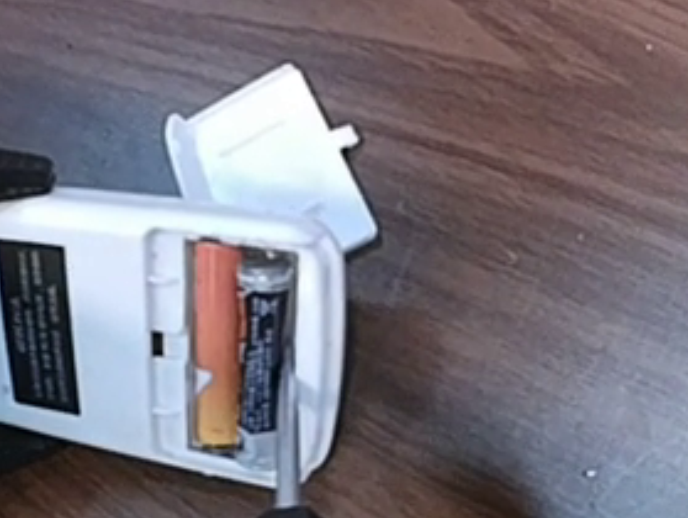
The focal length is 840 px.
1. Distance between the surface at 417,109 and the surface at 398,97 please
about 6 mm
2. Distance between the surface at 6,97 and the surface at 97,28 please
about 33 mm
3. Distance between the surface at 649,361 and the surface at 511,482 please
about 37 mm
